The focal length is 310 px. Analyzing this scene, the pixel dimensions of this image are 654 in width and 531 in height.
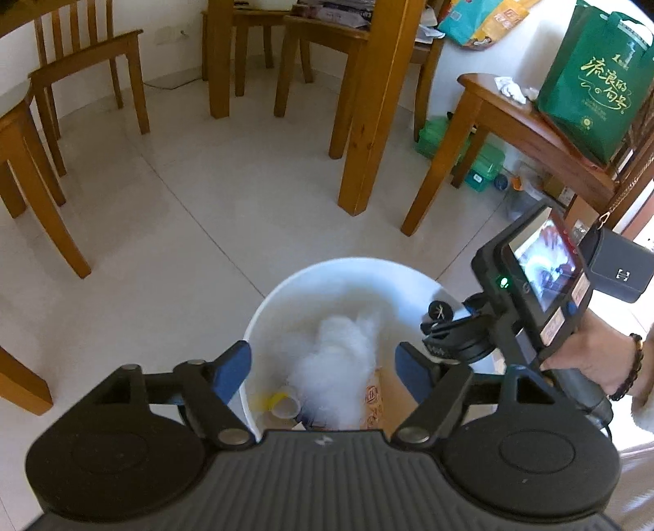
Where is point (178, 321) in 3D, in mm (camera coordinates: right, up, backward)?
(-312, -113, -595)

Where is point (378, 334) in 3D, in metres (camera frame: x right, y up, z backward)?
(0.066, -0.079, -0.358)

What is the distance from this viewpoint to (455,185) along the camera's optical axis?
3.574 feet

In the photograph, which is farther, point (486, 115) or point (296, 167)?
point (296, 167)

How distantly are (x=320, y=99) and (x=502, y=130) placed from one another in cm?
119.3

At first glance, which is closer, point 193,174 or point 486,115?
point 486,115

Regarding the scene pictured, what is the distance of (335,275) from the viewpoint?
12.62 inches

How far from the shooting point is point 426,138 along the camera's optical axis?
1.163m

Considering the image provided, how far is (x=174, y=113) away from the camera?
118.5 centimetres

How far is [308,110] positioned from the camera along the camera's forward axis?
1324 mm

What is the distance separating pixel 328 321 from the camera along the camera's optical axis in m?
0.360

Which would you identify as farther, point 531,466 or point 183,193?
point 183,193

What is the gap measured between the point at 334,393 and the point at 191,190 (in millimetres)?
771

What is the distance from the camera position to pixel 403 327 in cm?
33.6

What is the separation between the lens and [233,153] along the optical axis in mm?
1002

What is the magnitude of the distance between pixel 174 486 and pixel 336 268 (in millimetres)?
279

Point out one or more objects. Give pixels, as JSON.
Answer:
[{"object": "crumpled clear plastic bag", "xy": [339, 360]}, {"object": "green bag", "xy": [593, 78]}, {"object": "white bin", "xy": [286, 282]}]

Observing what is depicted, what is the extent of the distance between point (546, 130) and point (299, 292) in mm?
543
